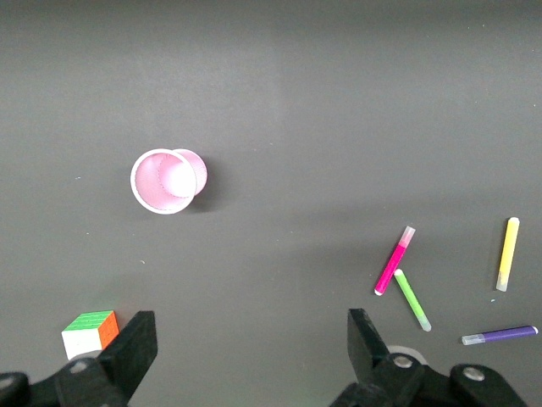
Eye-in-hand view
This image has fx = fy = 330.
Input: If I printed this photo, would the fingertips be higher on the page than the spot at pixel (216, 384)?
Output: yes
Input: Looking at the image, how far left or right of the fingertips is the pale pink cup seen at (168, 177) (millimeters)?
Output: left by 164
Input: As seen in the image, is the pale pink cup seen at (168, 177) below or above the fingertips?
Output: above
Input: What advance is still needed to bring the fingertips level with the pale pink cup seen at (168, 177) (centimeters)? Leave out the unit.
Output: 38.4
